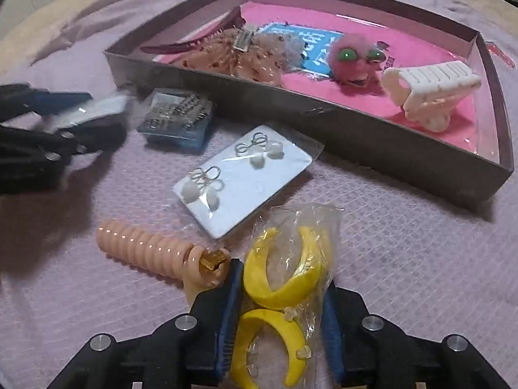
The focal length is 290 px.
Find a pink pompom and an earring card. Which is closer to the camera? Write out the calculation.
Pink pompom: pixel (352, 63), depth: about 18.0 cm
Earring card: pixel (244, 181), depth: about 13.4 cm
Depths: 13.4 < 18.0
Closer to the camera: earring card
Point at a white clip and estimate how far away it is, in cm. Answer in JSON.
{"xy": [429, 87], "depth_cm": 14.6}
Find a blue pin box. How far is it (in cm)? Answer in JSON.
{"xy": [176, 120], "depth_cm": 15.8}
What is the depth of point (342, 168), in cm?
15.5
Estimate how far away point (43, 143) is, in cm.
11.7
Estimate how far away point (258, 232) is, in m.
0.120
